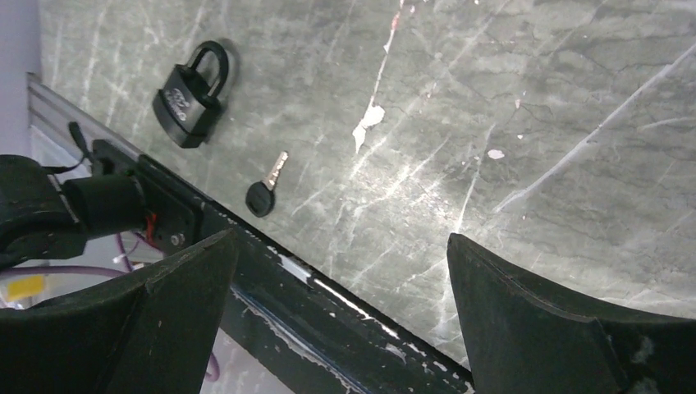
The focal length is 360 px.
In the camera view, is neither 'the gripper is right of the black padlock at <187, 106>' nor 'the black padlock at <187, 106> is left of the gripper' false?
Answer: yes
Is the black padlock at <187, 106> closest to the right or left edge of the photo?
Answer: left
